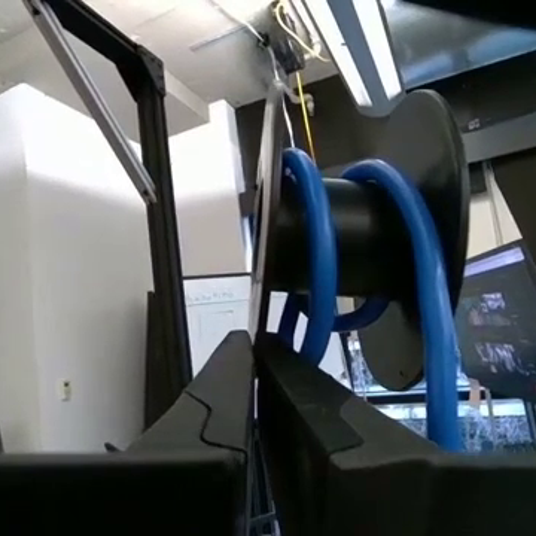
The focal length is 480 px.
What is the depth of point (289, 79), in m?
3.135
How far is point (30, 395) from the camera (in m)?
2.674
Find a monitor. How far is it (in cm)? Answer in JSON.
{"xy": [515, 356], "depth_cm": 99.5}
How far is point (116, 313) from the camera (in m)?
3.226
